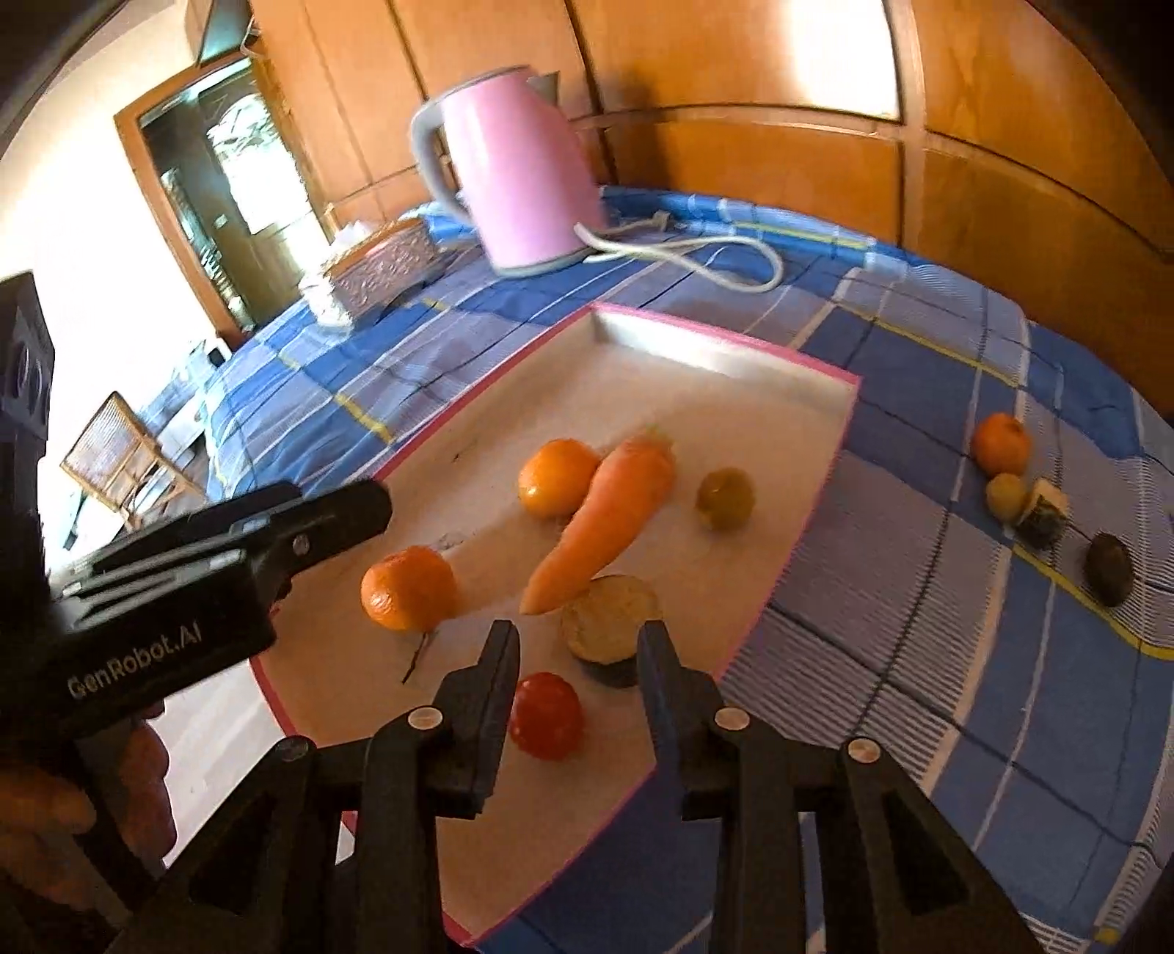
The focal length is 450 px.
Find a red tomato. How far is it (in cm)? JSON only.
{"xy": [546, 715], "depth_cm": 13.7}
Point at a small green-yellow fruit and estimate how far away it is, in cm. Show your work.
Location: (724, 499)
Opposite edges: (725, 467), (725, 532)
Size in the image = 532 - 467 = 65 px
True size ≈ 2.8 cm
Distance from the camera = focal length * true size / size in the image = 450 * 2.8 / 65 = 19.4 cm
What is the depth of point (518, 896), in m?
0.116
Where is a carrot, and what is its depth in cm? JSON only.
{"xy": [602, 520], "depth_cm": 16.5}
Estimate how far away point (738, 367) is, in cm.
24.9
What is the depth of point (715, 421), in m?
0.237
